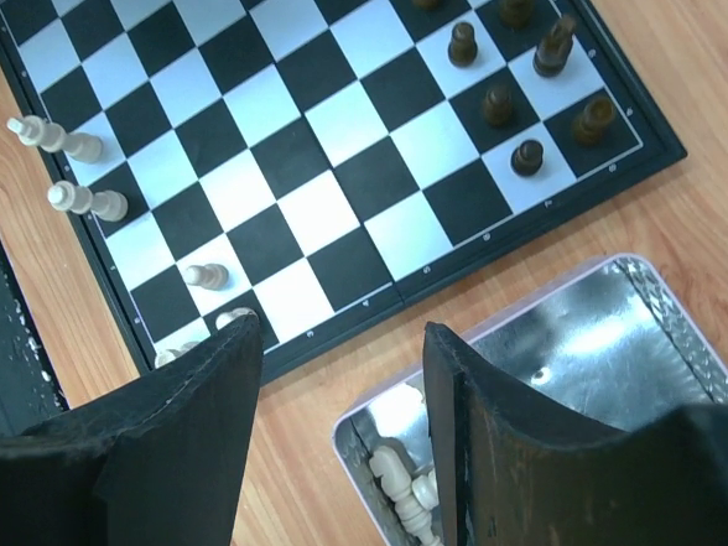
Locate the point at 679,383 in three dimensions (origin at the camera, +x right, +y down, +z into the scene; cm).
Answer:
(16.3, 5.7, 27.4)

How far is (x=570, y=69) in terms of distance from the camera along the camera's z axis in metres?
0.270

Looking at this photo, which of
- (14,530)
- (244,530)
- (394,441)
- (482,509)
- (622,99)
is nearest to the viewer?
(14,530)

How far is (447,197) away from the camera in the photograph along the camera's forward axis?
281mm

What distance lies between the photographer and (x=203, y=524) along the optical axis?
0.313 ft

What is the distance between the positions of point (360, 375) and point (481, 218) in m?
0.112

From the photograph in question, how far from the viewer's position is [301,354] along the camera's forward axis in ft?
0.964

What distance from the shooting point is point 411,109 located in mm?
285

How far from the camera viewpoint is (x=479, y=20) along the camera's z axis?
0.280 m

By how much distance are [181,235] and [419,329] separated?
0.487 ft

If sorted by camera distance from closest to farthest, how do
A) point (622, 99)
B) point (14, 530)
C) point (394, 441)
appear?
point (14, 530), point (622, 99), point (394, 441)

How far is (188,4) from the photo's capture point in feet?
1.026

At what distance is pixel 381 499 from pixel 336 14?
0.265 m

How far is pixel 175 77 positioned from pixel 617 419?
314 millimetres

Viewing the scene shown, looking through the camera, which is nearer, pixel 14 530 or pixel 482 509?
pixel 14 530

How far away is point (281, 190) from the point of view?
0.978 feet

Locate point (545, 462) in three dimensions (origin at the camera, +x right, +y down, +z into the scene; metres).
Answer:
(0.017, 0.017, 0.049)

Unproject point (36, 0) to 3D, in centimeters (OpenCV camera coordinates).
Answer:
(-21.0, -17.5, 33.5)

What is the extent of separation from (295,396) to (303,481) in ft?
0.162

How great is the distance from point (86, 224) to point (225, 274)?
9.9 centimetres

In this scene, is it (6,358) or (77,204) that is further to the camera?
(6,358)

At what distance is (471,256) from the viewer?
0.277 meters

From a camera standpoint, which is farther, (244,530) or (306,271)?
(244,530)
